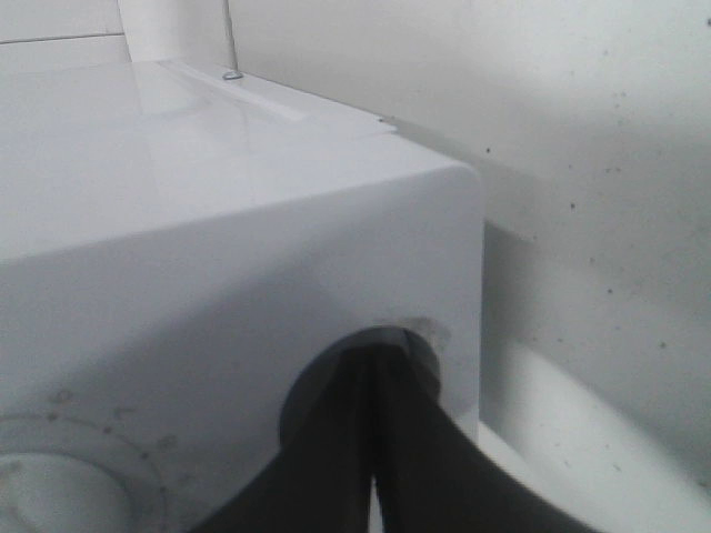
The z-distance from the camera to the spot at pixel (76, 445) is 8.3 cm.
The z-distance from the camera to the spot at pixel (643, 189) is 9.5 cm.
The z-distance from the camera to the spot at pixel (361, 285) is 9.8 cm.
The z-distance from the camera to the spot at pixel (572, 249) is 11.3 cm.
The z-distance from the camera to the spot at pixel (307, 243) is 9.2 cm.
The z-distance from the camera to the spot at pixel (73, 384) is 8.1 cm.
